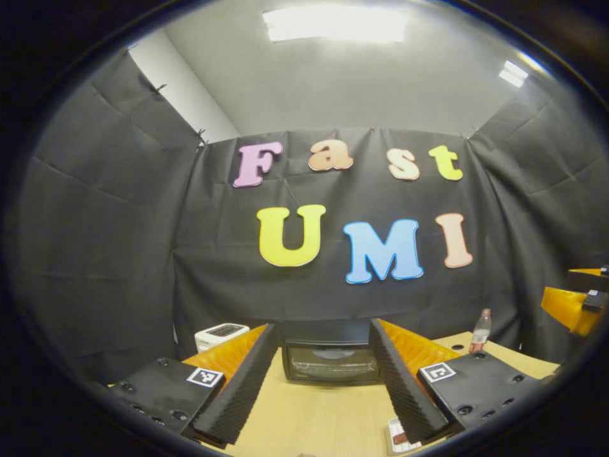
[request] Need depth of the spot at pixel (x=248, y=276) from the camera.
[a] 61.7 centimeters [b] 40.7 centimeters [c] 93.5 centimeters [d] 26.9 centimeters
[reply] c
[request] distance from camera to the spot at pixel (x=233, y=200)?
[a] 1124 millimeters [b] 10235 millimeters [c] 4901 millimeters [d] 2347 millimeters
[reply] a
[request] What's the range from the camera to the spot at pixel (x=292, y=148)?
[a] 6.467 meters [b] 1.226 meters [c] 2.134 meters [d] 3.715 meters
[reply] b
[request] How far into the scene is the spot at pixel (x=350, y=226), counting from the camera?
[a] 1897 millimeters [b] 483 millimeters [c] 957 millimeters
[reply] c
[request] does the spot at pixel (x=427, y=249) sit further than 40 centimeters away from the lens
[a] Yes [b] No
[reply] a
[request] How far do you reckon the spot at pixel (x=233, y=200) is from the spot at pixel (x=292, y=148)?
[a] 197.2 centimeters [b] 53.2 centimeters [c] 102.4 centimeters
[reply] b
